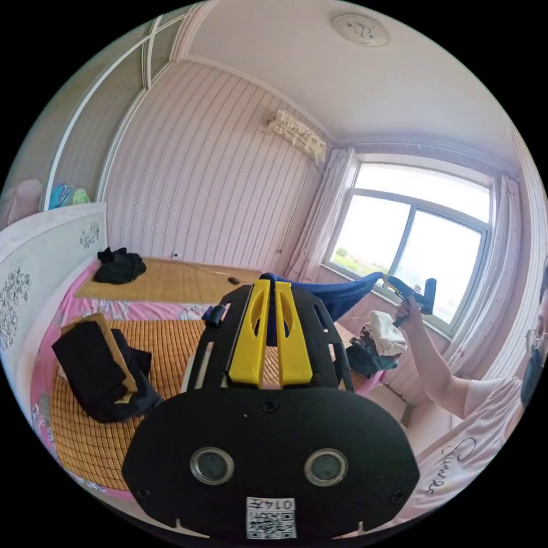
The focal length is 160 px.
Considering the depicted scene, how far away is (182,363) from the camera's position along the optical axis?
0.650 meters

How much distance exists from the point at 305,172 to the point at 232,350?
9.326 ft

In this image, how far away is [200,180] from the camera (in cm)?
158.9

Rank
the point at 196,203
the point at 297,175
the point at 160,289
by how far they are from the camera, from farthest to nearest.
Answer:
the point at 297,175 → the point at 196,203 → the point at 160,289

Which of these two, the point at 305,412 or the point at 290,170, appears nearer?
the point at 305,412

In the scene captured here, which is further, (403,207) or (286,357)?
(403,207)

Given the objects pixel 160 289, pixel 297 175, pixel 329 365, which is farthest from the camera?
pixel 297 175

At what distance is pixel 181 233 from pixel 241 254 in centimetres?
89.6

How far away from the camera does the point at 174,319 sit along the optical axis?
904 millimetres

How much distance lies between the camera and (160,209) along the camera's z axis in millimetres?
1481

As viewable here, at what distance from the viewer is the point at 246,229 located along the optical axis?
86.98 inches

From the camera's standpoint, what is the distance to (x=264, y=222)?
230.8cm

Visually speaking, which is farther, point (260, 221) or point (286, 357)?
point (260, 221)

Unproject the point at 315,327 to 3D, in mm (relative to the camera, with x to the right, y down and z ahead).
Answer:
(21, 26, 82)

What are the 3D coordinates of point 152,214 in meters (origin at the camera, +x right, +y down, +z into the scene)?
(-1.433, -0.753, 1.448)

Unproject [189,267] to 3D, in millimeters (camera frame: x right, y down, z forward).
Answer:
(-1036, -143, 1765)

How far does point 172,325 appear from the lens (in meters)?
0.854

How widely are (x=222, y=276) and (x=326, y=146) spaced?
2742 mm

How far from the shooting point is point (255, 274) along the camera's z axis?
90.67 inches

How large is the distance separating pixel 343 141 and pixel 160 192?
2905 mm

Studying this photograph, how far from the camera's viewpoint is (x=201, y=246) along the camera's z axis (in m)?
1.965

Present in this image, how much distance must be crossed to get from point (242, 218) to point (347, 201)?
174.1 centimetres

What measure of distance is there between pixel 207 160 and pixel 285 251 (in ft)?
6.016
